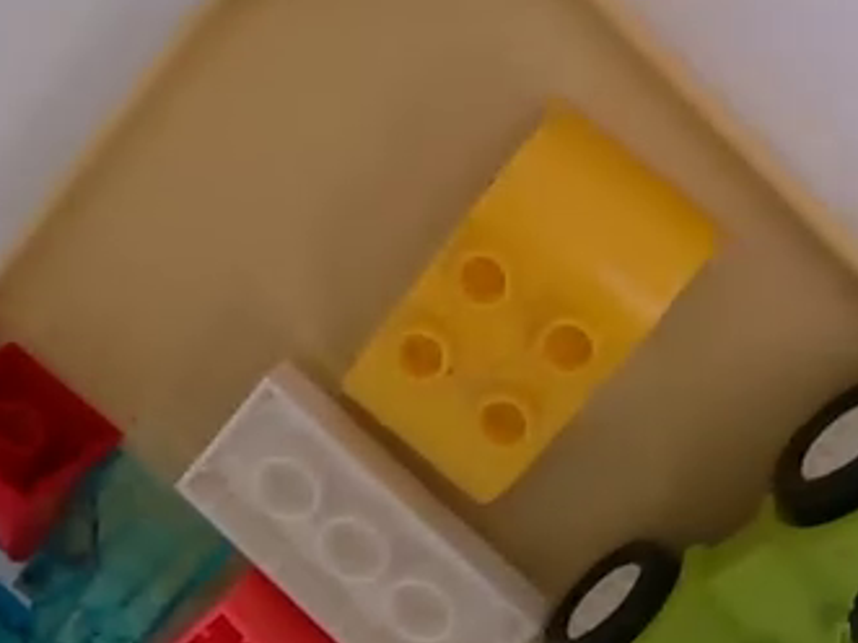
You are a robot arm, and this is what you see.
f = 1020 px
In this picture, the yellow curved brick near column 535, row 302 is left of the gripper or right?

right

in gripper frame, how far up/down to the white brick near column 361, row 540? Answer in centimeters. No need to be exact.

6 down

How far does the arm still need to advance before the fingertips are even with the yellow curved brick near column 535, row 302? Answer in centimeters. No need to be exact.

6

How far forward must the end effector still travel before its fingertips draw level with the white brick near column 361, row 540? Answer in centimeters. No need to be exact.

7

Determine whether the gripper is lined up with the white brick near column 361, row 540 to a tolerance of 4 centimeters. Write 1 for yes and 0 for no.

0

